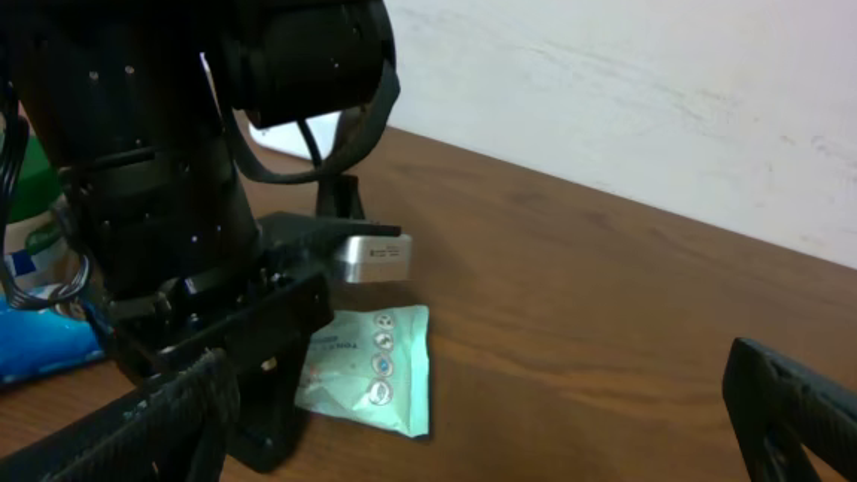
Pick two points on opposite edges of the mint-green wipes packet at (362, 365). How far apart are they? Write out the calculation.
True span ≈ 6.2 cm
Edge pixels: (362, 312), (362, 421)
Span in the image = 421 − 312 = 109 px
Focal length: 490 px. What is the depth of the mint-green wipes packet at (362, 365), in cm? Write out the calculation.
Distance from the camera = focal length × true span / span in the image = 490 × 6.2 / 109 = 27.9 cm
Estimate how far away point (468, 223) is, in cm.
47.3
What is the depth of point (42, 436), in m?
0.220
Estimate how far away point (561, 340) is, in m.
0.364
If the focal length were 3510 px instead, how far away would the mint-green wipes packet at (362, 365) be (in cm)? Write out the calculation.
Distance from the camera = focal length × true span / span in the image = 3510 × 6.2 / 109 = 199.7 cm
